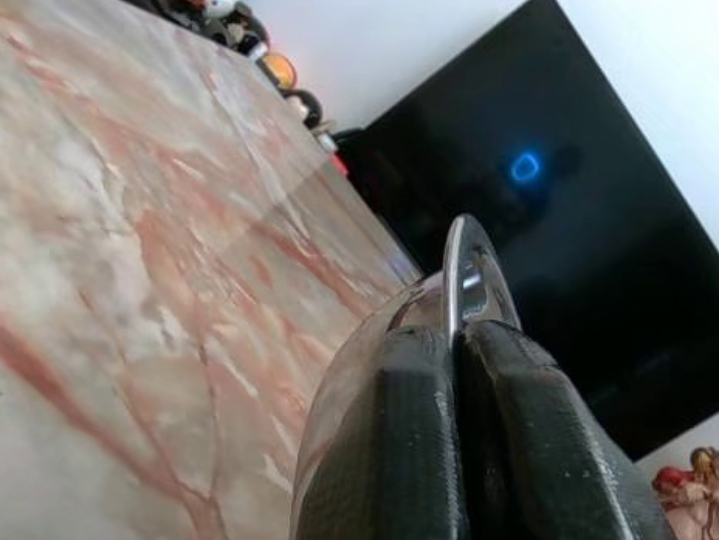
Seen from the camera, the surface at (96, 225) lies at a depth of 28.9 cm.
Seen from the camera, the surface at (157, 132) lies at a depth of 42.6 cm.
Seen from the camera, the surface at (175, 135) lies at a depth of 45.5 cm.
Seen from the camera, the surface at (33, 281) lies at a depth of 23.0 cm.
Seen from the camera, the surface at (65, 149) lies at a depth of 31.2 cm.
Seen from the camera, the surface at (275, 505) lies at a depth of 26.8 cm.
